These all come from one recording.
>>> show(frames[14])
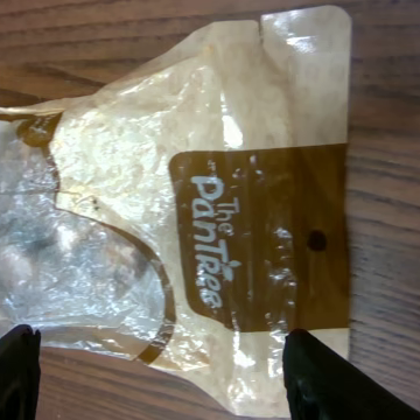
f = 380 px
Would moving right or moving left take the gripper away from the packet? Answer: right
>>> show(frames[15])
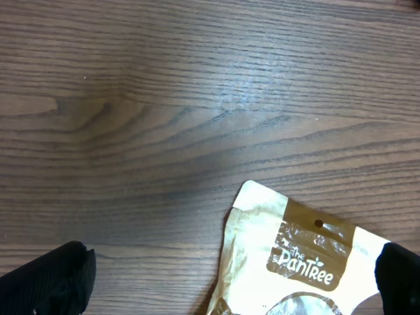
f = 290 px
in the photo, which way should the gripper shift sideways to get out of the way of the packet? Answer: left
